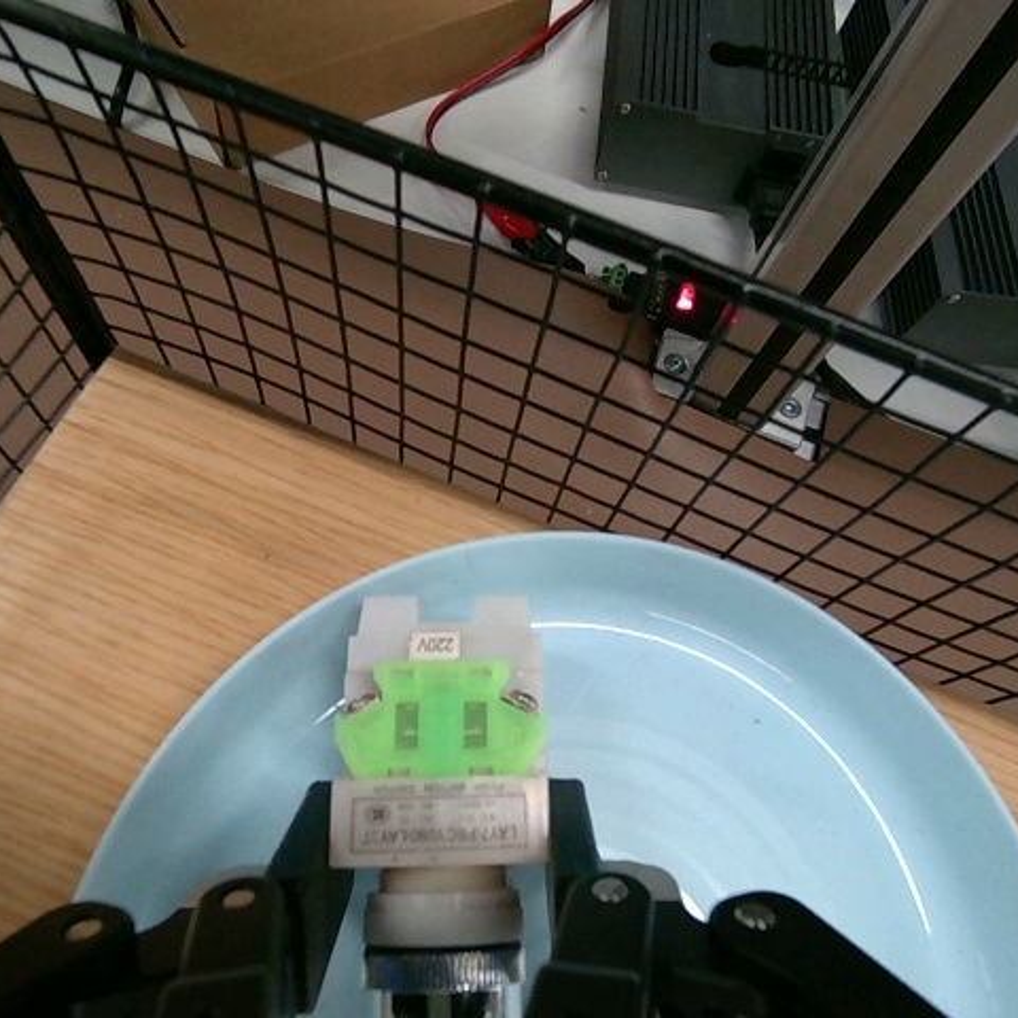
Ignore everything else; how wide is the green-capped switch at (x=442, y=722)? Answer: Around 20 millimetres, I'd say.
